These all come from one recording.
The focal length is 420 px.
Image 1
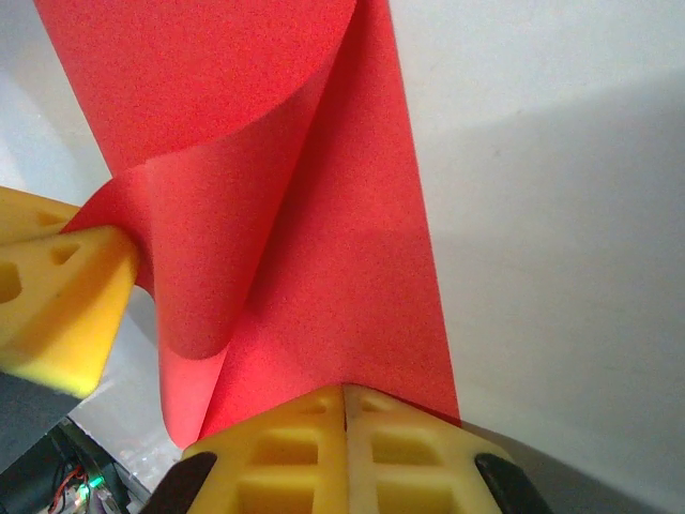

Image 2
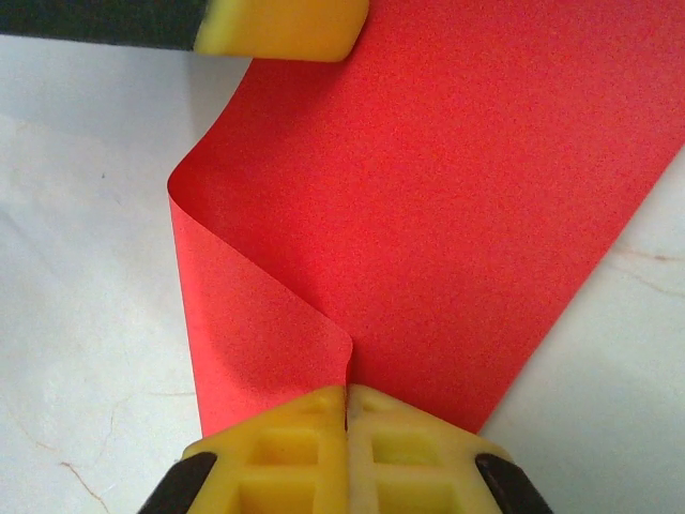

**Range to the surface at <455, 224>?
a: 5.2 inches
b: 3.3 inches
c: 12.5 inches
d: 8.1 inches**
b

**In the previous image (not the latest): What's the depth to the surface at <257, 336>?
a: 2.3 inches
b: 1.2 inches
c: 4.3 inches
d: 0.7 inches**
c

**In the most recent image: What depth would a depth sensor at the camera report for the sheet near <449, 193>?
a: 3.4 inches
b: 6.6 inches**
a

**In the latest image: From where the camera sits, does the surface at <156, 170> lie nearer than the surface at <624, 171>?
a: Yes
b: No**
b

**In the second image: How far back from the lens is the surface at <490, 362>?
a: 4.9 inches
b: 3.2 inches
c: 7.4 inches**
b

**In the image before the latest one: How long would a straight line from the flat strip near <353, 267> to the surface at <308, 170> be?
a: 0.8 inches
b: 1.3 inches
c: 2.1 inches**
a

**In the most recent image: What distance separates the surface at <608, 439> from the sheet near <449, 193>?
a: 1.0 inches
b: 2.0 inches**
b

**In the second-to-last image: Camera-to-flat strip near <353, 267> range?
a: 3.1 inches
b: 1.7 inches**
a

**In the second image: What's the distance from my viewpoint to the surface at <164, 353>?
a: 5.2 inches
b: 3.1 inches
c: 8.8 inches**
a

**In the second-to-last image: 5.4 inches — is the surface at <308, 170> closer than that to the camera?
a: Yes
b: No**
a

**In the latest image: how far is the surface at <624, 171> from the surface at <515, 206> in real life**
0.7 inches

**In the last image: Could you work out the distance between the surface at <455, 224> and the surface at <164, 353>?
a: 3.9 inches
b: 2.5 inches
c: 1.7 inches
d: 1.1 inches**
a

